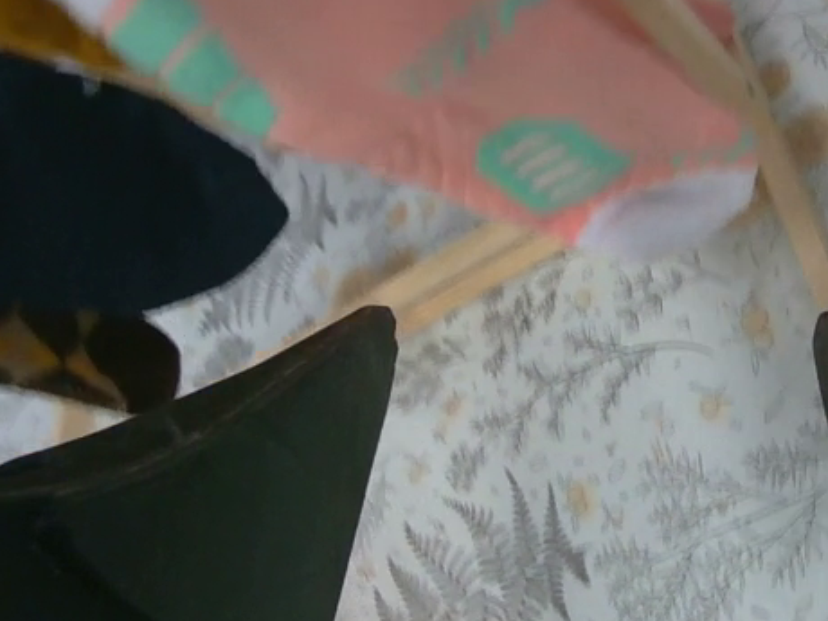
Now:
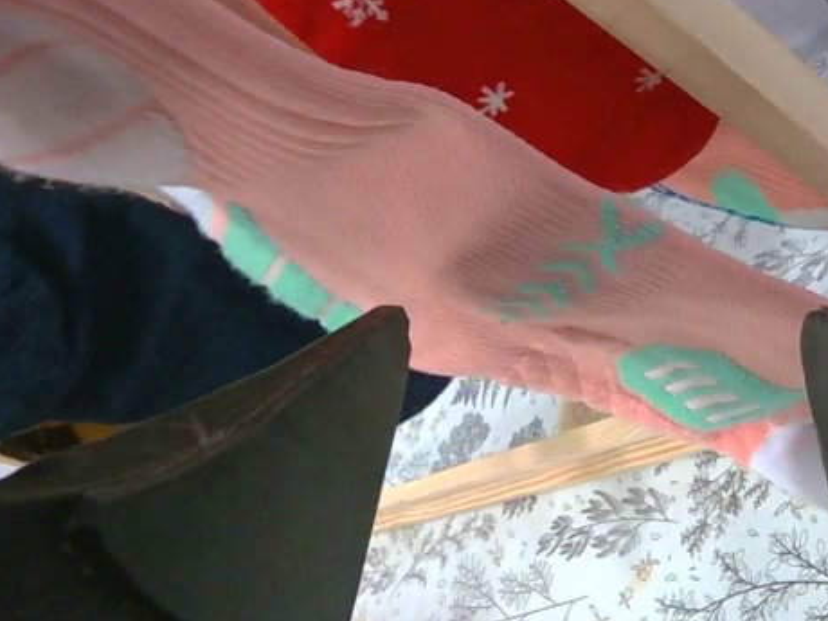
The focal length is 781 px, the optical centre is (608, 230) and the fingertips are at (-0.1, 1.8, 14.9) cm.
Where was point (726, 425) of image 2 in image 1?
[559, 205]
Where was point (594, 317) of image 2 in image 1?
[475, 88]
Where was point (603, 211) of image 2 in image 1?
out of view
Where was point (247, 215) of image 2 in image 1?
out of view
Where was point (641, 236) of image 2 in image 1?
out of view
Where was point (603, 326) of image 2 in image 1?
[477, 101]
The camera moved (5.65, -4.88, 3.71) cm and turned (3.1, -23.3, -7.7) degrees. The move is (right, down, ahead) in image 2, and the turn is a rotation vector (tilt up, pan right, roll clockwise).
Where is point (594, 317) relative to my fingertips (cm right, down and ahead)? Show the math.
In image 1: (475, 88)
Lens distortion: small
With the camera's turn undone = (475, 88) rotated by (-3.1, 23.3, 7.7) degrees = (814, 135)
Parallax in x = 814 - 594 = 220 px
Pixels from centre = 814 - 608 = 206 px
Depth = (focal length × move right - pixels from centre × move ahead) / parallax = (781 × 5.65 - 206 × 3.71) / 220 = (4412.65 - 764.26) / 220 = 3648.39 / 220 = 16.6 cm
Right of the camera = (x - centre x) × depth / focal length = (594 - 608) × 16.6 / 781 = -0.3 cm
Down from the camera = (y - centre y) × depth / focal length = (317 - 230) × 16.6 / 781 = 1.8 cm
Offset = (right, down, depth) - fingertips = (-0.3, 1.8, 16.6) - (-0.1, 1.8, 14.9) = (-0.2, 0.0, 1.7) cm
Between the fingers? maybe
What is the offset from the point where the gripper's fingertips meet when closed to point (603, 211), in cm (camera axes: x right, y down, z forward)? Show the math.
In image 1: out of view, so can't triangulate
Estimated depth ≈ 15.2 cm
Right of the camera = (x - centre x) × depth / focal length = (603 - 608) × 15.2 / 781 = -0.1 cm
Down from the camera = (y - centre y) × depth / focal length = (211 - 230) × 15.2 / 781 = -0.4 cm
Offset = (right, down, depth) - fingertips = (-0.1, -0.4, 15.2) - (-0.1, 1.8, 14.9) = (0.0, -2.2, 0.3) cm
Between the fingers? no
